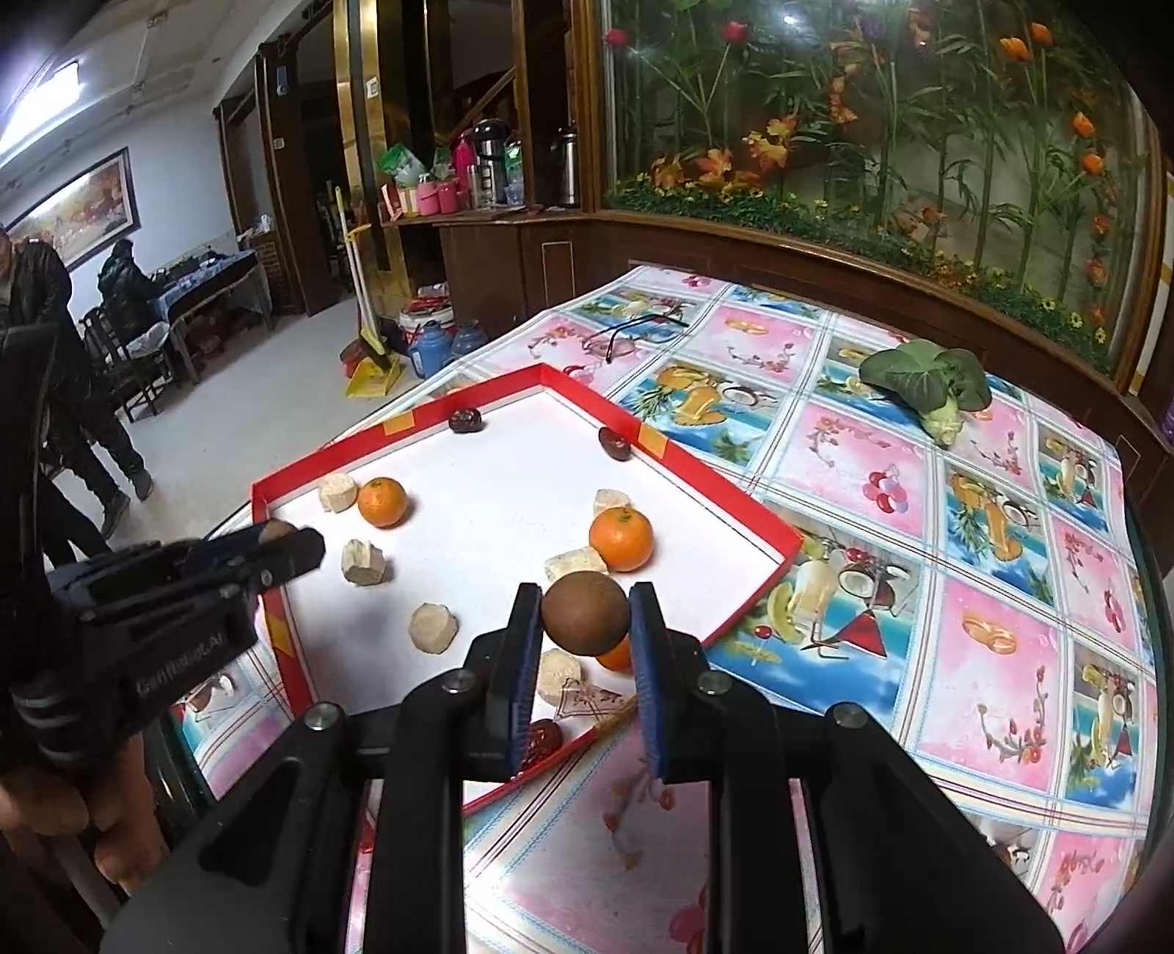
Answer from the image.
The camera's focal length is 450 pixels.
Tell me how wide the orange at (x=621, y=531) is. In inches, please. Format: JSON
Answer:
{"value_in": 1.2}
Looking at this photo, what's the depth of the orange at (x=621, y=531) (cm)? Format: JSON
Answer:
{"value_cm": 22.8}
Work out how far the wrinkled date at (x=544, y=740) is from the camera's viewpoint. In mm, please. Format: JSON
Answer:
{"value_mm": 163}
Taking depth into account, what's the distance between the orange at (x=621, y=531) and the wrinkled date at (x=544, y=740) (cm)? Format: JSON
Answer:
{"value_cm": 10.9}
